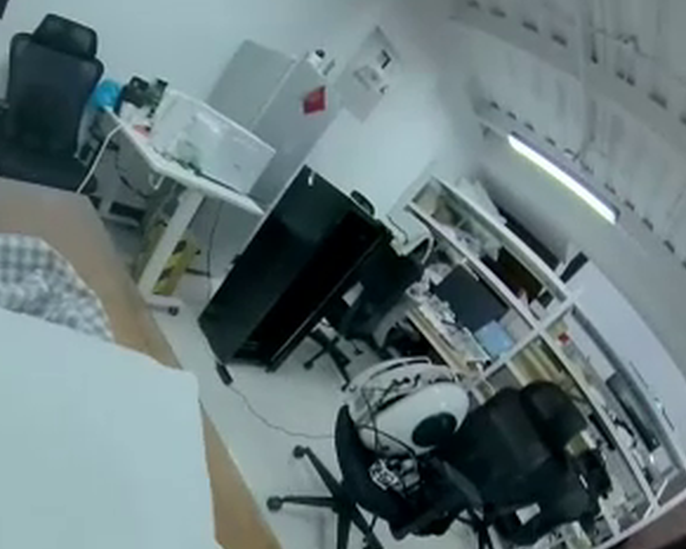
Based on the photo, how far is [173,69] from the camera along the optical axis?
74.03 inches

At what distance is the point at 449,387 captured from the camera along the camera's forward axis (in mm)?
1262

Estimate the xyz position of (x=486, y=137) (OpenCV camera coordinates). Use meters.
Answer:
(1.648, -1.565, 4.341)

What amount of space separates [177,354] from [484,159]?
420.5 centimetres

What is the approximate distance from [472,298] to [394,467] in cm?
226.2

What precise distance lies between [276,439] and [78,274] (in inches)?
52.09

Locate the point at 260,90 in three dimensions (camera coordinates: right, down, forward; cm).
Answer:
(-38.2, -101.3, 196.6)

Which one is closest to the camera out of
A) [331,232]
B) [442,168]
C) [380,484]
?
[380,484]

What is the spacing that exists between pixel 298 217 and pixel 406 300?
961mm

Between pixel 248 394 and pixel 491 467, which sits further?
pixel 248 394

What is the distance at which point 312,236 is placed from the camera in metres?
1.646

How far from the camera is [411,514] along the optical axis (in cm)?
109.6

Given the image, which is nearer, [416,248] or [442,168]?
[416,248]

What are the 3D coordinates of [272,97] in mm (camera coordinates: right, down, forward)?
(-315, -938, 1919)

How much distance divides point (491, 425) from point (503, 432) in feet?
0.194

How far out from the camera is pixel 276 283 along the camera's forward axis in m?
1.676

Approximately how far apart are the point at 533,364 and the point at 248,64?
304.9 cm

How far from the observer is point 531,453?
1225mm

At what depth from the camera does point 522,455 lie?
1230mm

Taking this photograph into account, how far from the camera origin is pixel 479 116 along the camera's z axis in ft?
12.957

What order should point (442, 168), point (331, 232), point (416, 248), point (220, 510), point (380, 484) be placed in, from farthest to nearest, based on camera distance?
point (442, 168), point (416, 248), point (331, 232), point (380, 484), point (220, 510)

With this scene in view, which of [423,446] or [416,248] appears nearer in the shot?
[423,446]

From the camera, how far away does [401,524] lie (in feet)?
3.547
